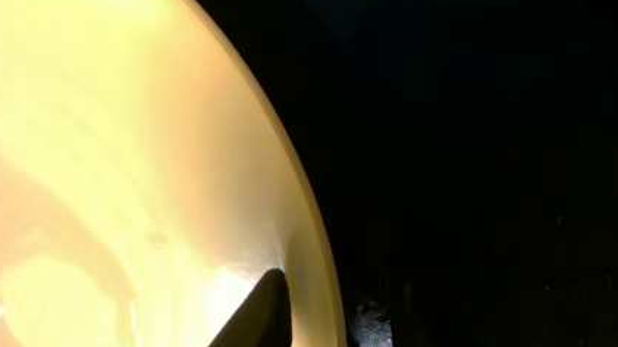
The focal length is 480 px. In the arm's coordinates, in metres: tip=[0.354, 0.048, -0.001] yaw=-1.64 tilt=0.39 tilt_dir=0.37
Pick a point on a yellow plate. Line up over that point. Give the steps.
Yellow plate: at (88, 202)
Going straight down, the gripper lands at: (328, 298)
Offset right in the image ≈ -0.058 m
Offset up in the image ≈ 0.017 m
Image right, in the arm's axes = (cos(yaw), sin(yaw)) = (cos(-1.64), sin(-1.64)) = (-0.069, -0.998)
Image up, in the arm's axes = (-sin(yaw), cos(yaw)) = (0.998, -0.069)
Move = offset right * image right + offset up * image up = -0.058 * (-0.069, -0.998) + 0.017 * (0.998, -0.069) = (0.021, 0.057) m
Target = tip + move = (0.354, 0.048) + (0.021, 0.057) = (0.375, 0.105) m
Length of the move = sqrt(0.021^2 + 0.057^2) = 0.061 m
Lined up already (within 0.02 m)? 0.061 >= 0.02, so no
